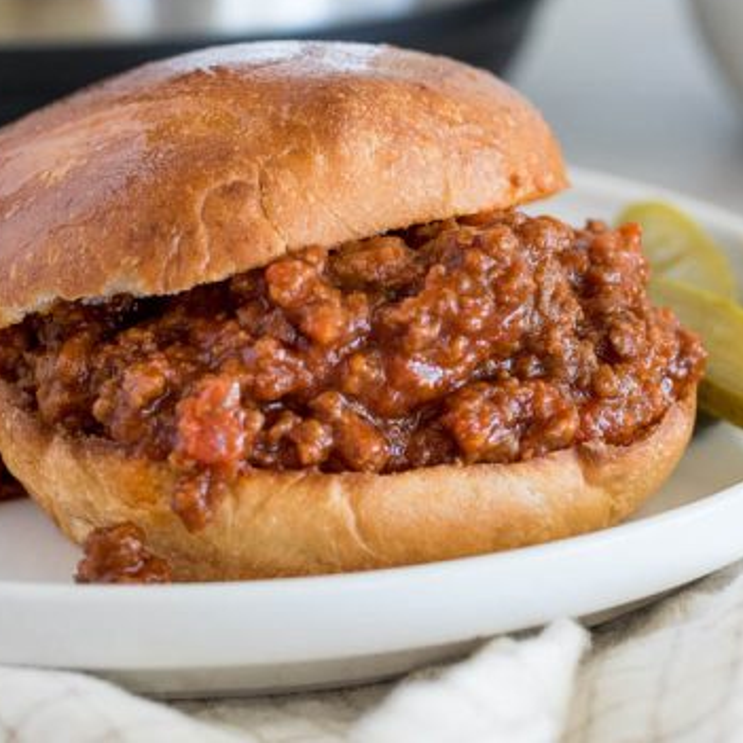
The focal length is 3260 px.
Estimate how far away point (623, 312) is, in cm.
50.9
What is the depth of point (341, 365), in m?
0.479
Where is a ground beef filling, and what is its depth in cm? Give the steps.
Position in the image: (369, 358)
Endpoints: (13, 384), (686, 333)
Size in pixels = sqrt((686 - 13)**2 + (384 - 333)**2) = 675 px
True size ~ 10.0 cm
Depth = focal length * true size / size in pixels = 3260 * 10.0 / 675 = 48.3 cm
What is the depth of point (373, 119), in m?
0.483
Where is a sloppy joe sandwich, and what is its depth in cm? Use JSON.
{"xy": [301, 316], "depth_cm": 47.5}
